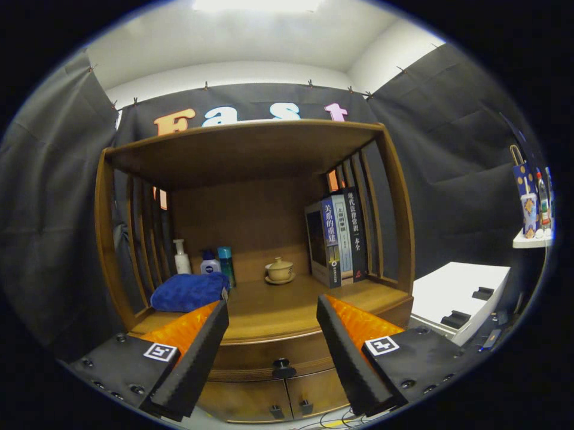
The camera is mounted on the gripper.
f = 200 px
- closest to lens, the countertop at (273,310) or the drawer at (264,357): The drawer
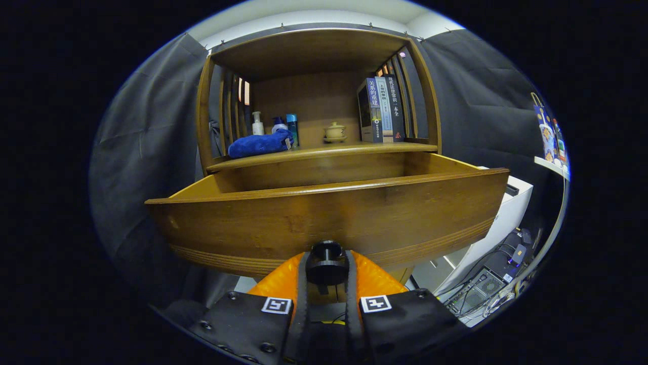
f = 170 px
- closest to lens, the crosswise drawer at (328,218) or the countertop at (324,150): The crosswise drawer
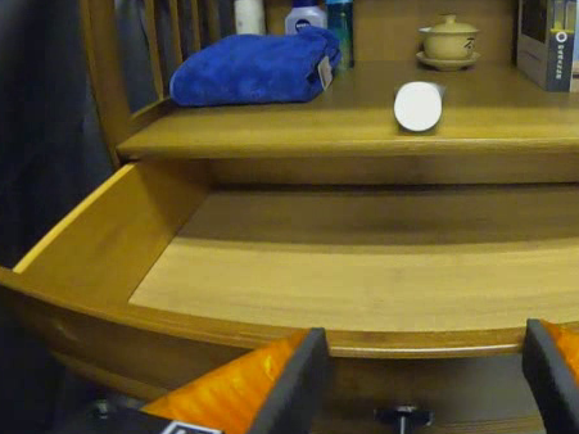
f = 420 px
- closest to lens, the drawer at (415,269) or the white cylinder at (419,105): The white cylinder
